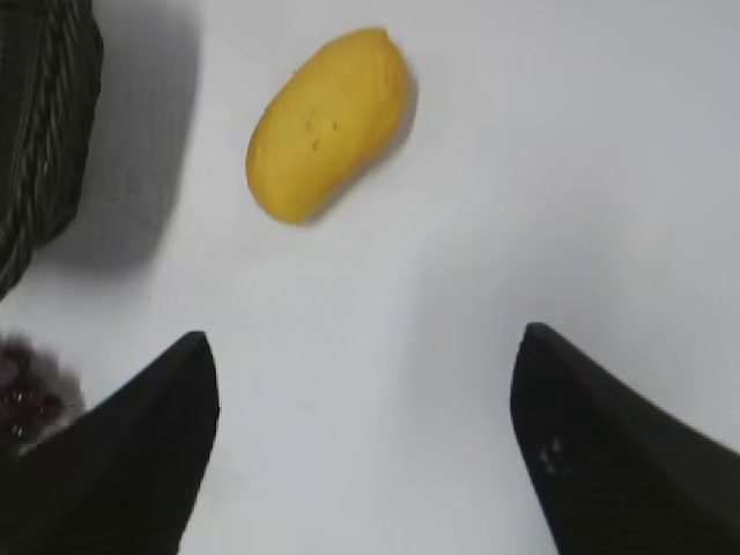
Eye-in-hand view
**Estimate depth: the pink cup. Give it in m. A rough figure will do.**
Not in the image

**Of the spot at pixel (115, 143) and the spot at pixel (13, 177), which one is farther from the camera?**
The spot at pixel (115, 143)

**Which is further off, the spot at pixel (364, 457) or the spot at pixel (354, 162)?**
The spot at pixel (364, 457)

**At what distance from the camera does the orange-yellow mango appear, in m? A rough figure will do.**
0.29 metres

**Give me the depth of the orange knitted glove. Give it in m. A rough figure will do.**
Not in view

